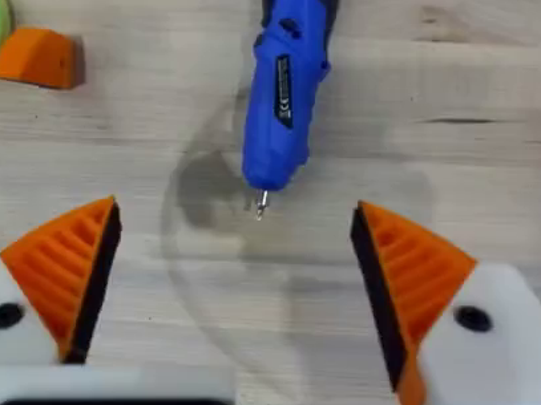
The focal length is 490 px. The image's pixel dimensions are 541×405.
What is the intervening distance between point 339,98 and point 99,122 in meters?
0.189

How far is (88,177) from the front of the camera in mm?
379

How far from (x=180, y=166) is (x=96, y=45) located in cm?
11.4

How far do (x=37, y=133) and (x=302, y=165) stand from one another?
0.696 ft

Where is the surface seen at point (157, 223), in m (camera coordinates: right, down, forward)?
(-0.092, 0.017, 0.388)

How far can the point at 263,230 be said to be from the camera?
39.3 cm

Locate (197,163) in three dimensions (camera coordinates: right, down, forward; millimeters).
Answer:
(-58, -31, 382)

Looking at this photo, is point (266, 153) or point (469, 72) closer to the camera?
point (266, 153)

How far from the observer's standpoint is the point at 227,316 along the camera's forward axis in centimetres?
40.3

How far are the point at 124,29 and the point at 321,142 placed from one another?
17.6 centimetres

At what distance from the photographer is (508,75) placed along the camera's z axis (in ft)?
1.260

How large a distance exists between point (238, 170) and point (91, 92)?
13.1 centimetres

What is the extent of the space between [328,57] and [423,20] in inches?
2.95

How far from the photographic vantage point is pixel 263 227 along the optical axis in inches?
15.46

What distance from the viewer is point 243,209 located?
0.390 metres

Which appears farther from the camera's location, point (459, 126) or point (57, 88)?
point (459, 126)

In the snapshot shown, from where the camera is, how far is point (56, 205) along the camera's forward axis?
15.01 inches

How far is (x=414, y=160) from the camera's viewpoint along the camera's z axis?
39.0 cm

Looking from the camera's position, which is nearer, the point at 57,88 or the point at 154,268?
the point at 57,88

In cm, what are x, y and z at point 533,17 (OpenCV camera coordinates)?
(19.6, -13.9, 37.9)

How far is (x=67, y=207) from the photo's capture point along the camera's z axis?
1.252 ft
